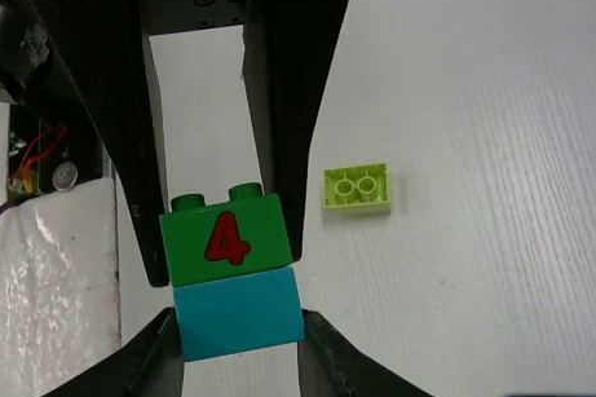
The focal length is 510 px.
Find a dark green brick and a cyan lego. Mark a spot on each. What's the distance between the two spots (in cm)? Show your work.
Dark green brick: pixel (186, 225), depth ≈ 13.3 cm
Cyan lego: pixel (250, 312), depth ≈ 13.1 cm
Gap across the image ≈ 2.8 cm
Depth gap = 13.3 - 13.1 = 0.2 cm
Total distance = √(gap across the image² + depth gap²) = √(2.8² + 0.2²) = 2.8 cm
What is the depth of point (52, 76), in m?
0.460
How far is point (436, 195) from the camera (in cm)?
37.0
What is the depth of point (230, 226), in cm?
13.3
